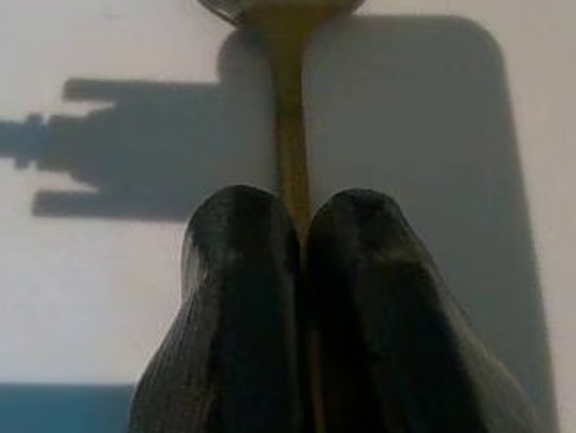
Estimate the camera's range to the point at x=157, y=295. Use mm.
101 mm from the camera.
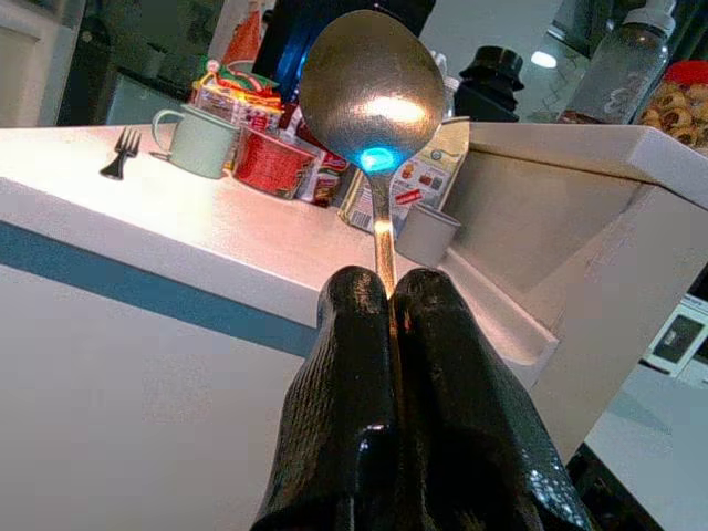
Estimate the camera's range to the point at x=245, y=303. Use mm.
389 mm from the camera.
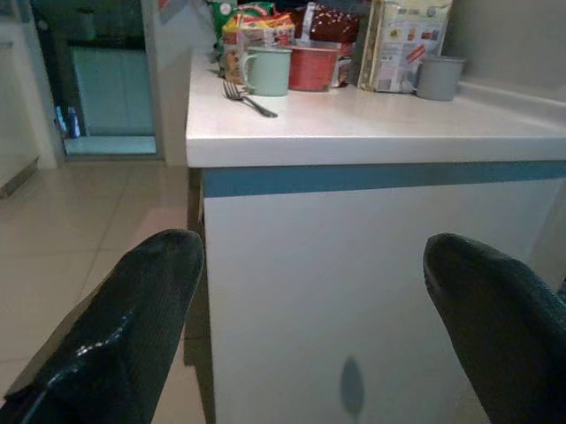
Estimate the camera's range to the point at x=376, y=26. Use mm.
775 mm from the camera.
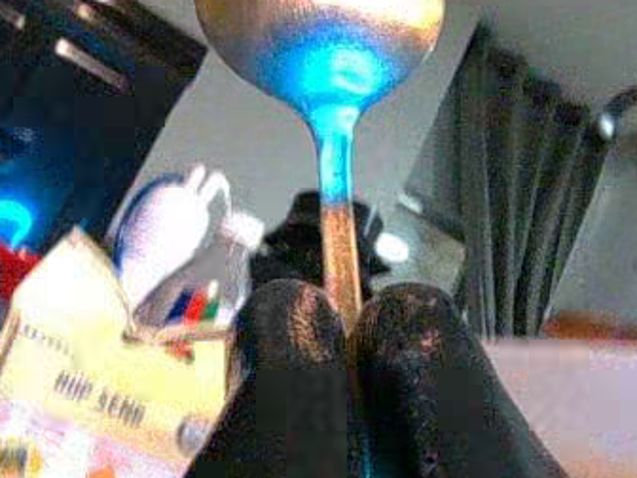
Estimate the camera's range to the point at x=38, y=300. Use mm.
384 mm from the camera.
